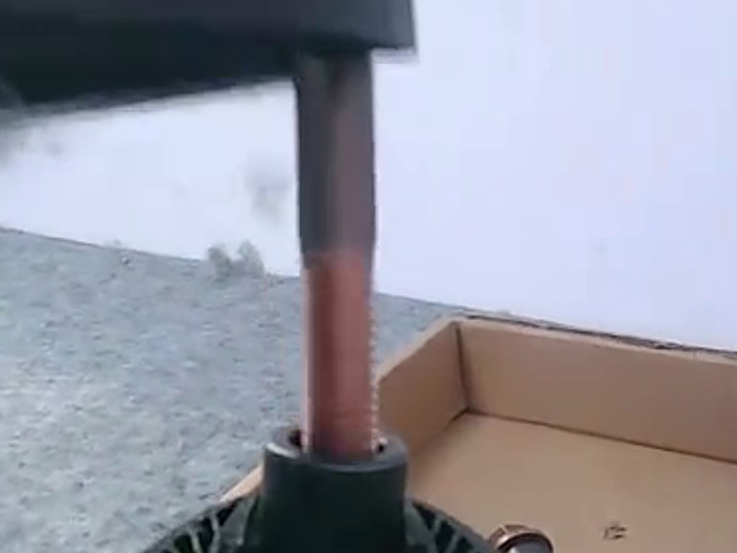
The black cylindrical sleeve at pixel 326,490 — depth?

10.6 cm

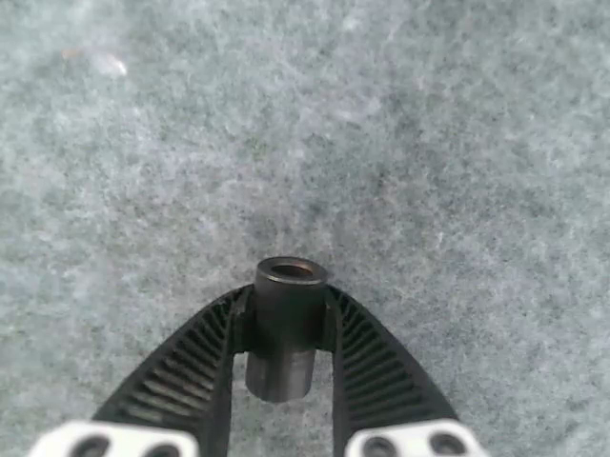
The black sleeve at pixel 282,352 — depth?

10.6 cm

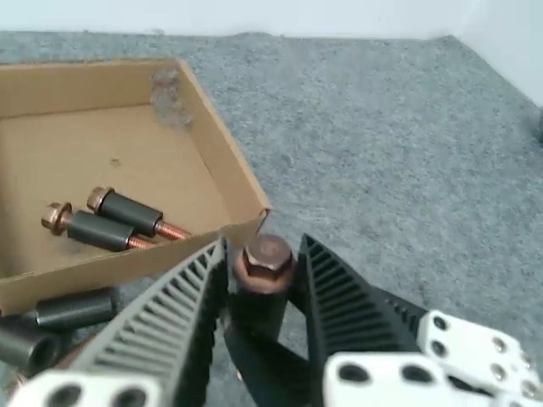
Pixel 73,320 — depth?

18.9 cm

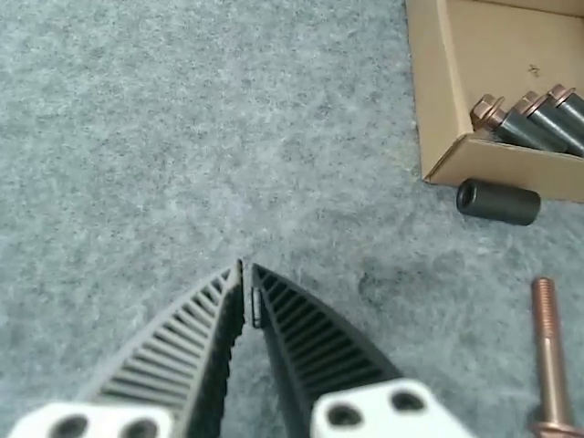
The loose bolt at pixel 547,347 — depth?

16.8 cm

